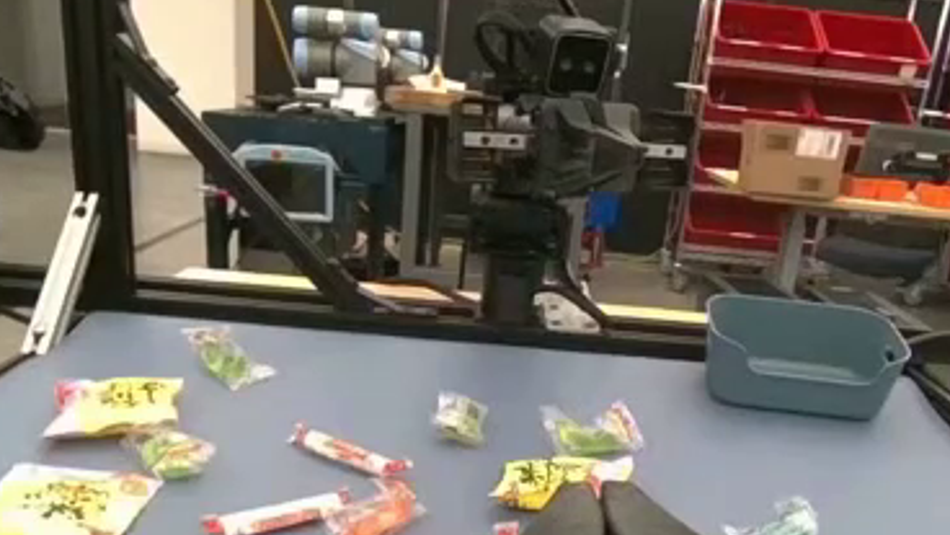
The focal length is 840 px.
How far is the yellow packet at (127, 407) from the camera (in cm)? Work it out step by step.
Physical size ≈ 6.9 cm
Endpoints: (58, 407), (174, 407)
Size in the image = 174 − 58 = 116 px
Distance from the camera = focal length × physical size / size in the image = 840 × 6.9 / 116 = 50.0 cm
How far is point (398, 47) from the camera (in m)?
2.906
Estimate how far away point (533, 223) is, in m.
0.708
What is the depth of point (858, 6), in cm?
421.7
